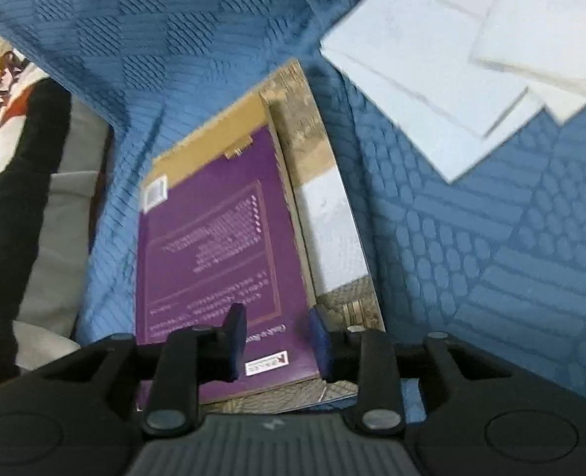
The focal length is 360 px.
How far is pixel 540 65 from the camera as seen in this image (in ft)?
0.621

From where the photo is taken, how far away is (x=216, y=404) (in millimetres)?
196

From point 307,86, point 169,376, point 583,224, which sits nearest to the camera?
point 169,376

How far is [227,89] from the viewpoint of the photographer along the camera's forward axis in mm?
389

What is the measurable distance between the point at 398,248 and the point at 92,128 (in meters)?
0.494

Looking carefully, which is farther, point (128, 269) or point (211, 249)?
point (128, 269)

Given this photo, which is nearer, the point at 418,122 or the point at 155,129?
the point at 418,122

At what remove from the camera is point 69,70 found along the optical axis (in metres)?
0.410

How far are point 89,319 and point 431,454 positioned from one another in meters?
0.450

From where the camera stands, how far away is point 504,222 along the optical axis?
7.25 inches

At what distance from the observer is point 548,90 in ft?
0.604

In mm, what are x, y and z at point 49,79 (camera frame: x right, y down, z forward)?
(-385, -252, 459)

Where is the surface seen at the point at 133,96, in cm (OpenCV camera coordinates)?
(-22.6, -20.2, 46.9)

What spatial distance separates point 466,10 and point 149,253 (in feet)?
1.080

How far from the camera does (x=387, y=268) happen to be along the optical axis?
0.222 m

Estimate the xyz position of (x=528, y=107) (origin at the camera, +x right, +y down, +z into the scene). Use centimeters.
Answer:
(15.0, -8.2, 19.1)

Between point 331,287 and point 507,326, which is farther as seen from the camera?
point 331,287

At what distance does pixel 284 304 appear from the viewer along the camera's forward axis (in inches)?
8.05

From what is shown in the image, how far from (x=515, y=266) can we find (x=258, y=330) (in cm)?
14.6

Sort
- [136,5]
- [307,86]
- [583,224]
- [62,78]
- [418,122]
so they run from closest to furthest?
[583,224] < [418,122] < [307,86] < [136,5] < [62,78]

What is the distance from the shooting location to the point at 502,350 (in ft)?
0.534

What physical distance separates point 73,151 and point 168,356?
51.0 cm

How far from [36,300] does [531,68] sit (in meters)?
0.548
